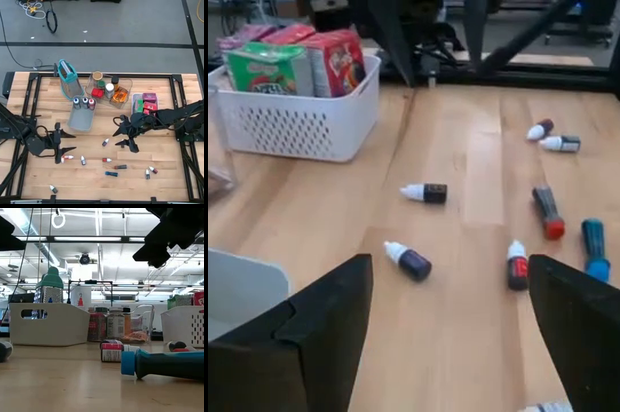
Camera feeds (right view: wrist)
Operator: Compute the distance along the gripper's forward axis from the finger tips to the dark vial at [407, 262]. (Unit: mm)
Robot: Estimated 180 millimetres.
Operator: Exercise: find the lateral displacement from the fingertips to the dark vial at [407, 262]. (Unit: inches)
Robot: 0.8 inches to the left, approximately.
